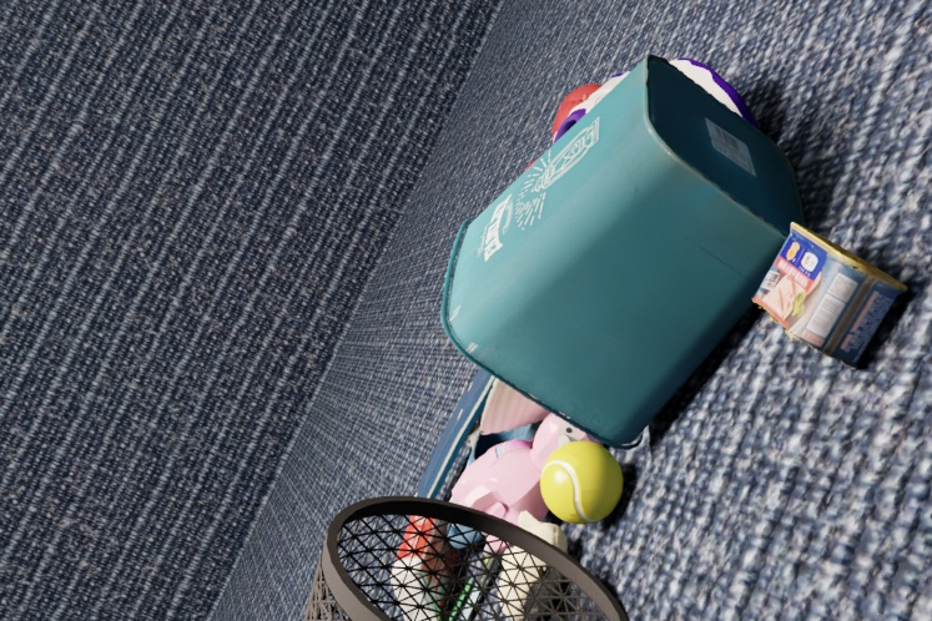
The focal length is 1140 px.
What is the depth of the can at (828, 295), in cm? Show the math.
Edge pixels: (770, 267), (879, 327)
Physical size: about 7.6 cm
Size in pixels = sqrt((879 - 770)^2 + (327 - 267)^2) = 124 px
Distance = focal length * physical size / size in pixels = 1140 * 7.6 / 124 = 69.9 cm
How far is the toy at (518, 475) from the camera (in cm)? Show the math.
Edge pixels: (551, 414), (491, 515)
Physical size: about 10.5 cm
Size in pixels = sqrt((551 - 491)^2 + (515 - 414)^2) = 117 px
Distance = focal length * physical size / size in pixels = 1140 * 10.5 / 117 = 102.3 cm
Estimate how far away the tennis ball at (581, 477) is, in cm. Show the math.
Edge pixels: (539, 482), (623, 482)
Physical size: about 6.6 cm
Size in pixels = 623 - 539 = 84 px
Distance = focal length * physical size / size in pixels = 1140 * 6.6 / 84 = 89.6 cm
